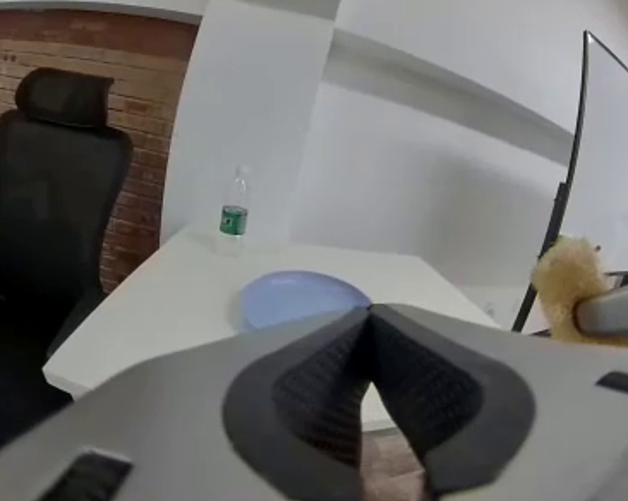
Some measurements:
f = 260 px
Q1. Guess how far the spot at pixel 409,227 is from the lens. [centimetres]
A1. The depth is 103.3 cm.

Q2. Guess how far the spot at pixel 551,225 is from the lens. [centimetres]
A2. The depth is 61.3 cm.

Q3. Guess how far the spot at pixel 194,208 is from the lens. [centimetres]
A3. The depth is 77.1 cm.

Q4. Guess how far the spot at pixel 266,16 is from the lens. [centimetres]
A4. The depth is 56.9 cm.

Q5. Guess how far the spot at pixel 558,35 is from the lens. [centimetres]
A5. The depth is 63.6 cm.

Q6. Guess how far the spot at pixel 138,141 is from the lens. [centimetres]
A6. The depth is 84.6 cm.

